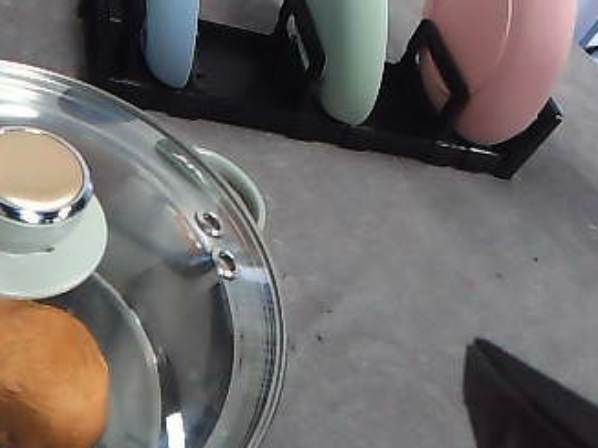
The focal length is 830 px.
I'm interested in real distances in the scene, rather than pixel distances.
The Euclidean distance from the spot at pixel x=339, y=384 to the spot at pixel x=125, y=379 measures 163 millimetres.
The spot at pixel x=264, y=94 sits 709 millimetres from the camera.
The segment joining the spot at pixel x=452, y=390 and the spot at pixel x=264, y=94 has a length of 287 millimetres.
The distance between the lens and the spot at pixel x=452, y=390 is 585 millimetres.
